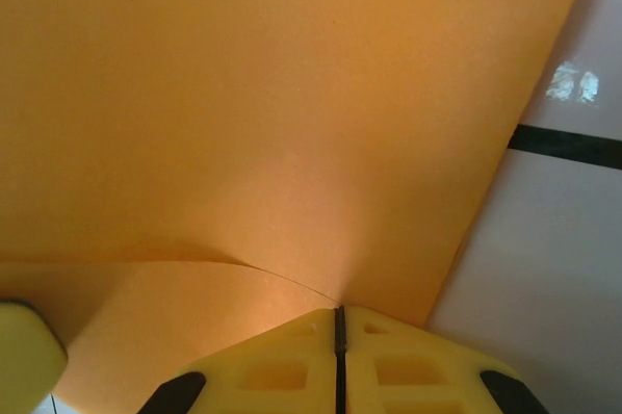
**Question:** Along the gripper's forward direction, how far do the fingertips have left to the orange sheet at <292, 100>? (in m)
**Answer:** 0.008 meters

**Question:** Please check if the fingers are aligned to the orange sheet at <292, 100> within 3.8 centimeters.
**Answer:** No

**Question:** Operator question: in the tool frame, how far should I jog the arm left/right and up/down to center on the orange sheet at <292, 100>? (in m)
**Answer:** 0.010 meters to the left; 0.051 meters up

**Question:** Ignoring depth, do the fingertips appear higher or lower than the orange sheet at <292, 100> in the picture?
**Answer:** Lower

